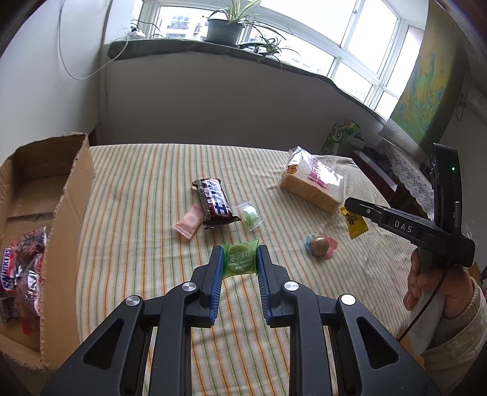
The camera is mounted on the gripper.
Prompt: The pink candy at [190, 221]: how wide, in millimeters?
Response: 20 mm

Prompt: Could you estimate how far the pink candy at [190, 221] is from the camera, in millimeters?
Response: 198 mm.

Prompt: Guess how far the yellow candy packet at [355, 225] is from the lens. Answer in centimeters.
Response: The depth is 20.3 cm.

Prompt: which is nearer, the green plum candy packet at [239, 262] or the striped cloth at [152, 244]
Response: Should be the green plum candy packet.

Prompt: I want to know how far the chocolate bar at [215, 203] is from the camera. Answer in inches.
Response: The chocolate bar at [215, 203] sits about 8.1 in away.

